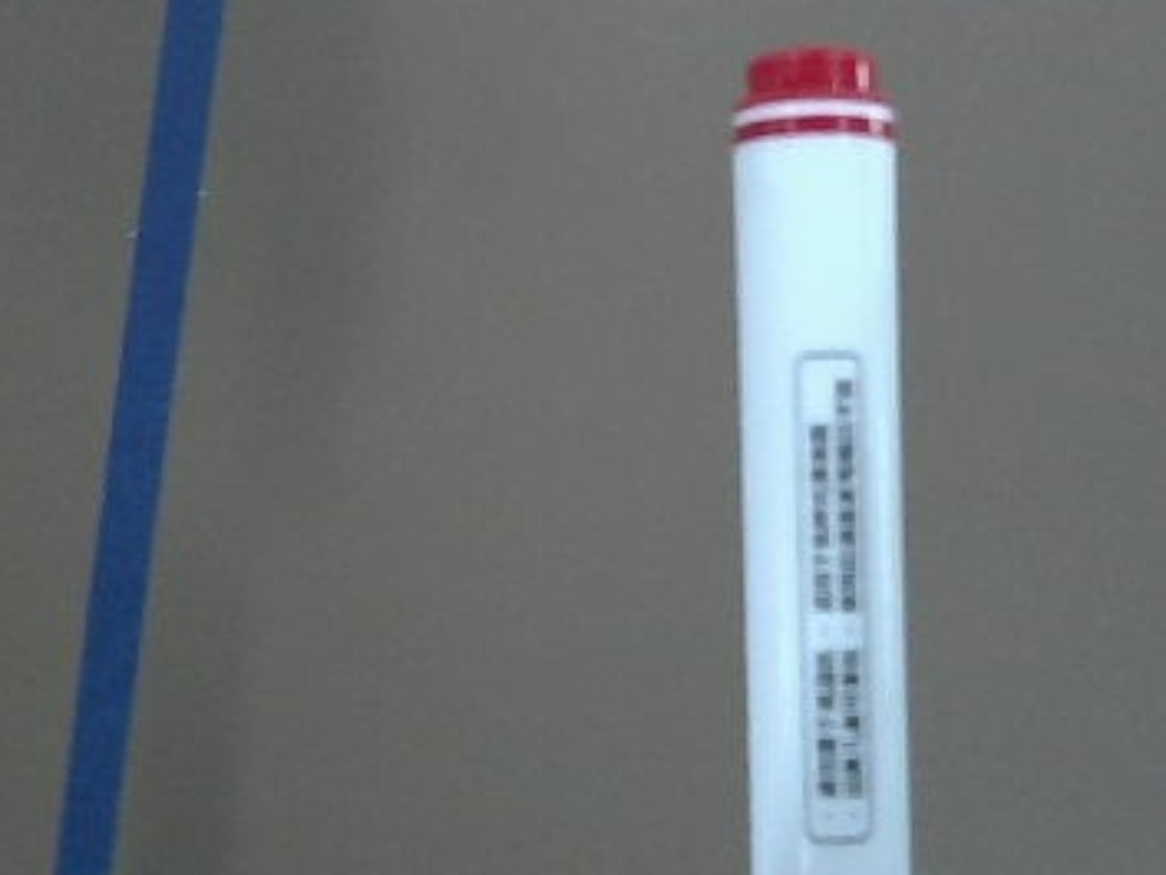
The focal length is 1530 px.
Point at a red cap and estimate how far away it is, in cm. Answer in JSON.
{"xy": [801, 90], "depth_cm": 13.4}
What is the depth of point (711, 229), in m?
0.292
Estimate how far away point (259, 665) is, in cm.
28.4
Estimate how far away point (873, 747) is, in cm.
13.2
